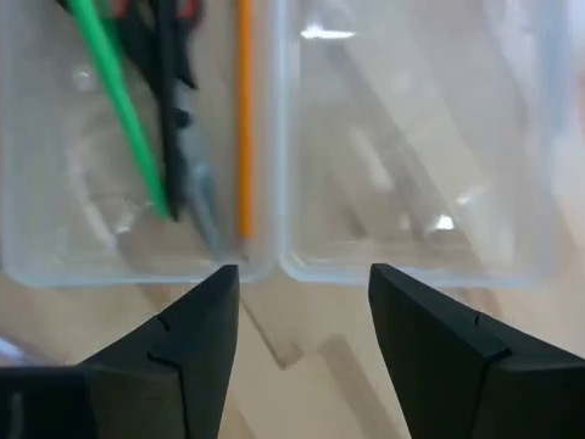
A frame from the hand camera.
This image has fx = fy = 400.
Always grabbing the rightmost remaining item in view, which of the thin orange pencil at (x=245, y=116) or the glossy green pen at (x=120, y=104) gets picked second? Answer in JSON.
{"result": "the glossy green pen"}
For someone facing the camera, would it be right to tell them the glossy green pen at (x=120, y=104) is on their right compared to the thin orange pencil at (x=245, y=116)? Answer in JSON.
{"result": "yes"}
